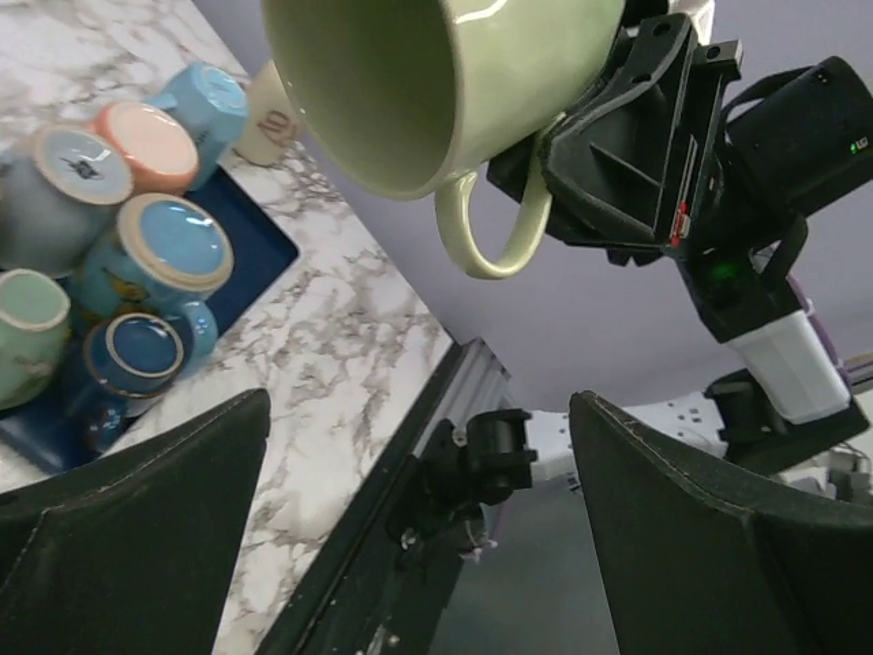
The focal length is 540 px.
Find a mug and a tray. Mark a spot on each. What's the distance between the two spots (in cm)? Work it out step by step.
Mug: at (34, 303), depth ≈ 33.4 cm
Tray: at (34, 429), depth ≈ 36.1 cm
Difference across the image ≈ 8.7 cm
Depth difference = 36.1 − 33.4 = 2.7 cm
Distance = √(difference across the image² + depth difference²) = √(8.7² + 2.7²) = 9.1 cm
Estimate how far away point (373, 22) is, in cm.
18.5
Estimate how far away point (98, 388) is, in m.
0.355
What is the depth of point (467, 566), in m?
0.631
